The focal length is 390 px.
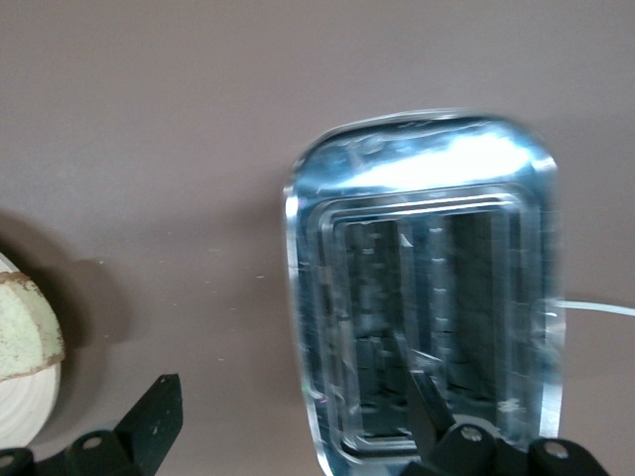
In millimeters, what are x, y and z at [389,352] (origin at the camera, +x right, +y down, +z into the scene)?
(48, 78, 264)

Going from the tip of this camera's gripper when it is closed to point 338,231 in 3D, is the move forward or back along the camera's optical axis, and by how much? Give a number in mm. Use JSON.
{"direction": "forward", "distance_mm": 63}

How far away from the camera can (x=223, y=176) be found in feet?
1.334

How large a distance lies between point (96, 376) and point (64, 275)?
5.05 inches

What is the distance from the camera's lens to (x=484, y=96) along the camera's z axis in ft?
1.225

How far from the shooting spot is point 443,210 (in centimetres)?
21.8

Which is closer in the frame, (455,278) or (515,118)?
(455,278)

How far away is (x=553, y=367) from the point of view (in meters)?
0.231

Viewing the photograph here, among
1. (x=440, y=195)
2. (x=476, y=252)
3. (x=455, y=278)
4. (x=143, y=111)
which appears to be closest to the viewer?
(x=440, y=195)

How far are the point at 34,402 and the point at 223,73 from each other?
0.429 meters

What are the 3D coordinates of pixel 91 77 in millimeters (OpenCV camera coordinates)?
(-240, -170, 400)

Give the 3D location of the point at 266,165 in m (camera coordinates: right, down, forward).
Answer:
(-0.056, -0.078, 0.401)

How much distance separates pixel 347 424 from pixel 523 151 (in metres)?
0.199

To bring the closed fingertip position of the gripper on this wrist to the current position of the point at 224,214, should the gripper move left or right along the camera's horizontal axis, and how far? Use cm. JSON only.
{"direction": "left", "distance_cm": 9.2}

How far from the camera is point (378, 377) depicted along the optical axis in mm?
267

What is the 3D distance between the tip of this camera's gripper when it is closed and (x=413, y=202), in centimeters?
11.5

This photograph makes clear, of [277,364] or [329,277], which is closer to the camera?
[329,277]

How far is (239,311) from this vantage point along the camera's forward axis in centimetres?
43.1

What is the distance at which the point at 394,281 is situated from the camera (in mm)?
255

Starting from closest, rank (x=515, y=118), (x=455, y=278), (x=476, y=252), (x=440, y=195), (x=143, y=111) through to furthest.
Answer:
1. (x=440, y=195)
2. (x=476, y=252)
3. (x=455, y=278)
4. (x=515, y=118)
5. (x=143, y=111)

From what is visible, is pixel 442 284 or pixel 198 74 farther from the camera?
pixel 198 74

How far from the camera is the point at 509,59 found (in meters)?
0.366

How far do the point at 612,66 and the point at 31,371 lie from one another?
682 millimetres

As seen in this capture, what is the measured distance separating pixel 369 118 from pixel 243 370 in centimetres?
31.1

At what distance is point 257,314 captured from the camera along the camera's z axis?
43.0cm

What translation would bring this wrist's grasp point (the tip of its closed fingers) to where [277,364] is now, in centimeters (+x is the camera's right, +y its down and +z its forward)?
(-3.8, 8.3, 27.4)

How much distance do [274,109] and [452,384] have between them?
0.301 m
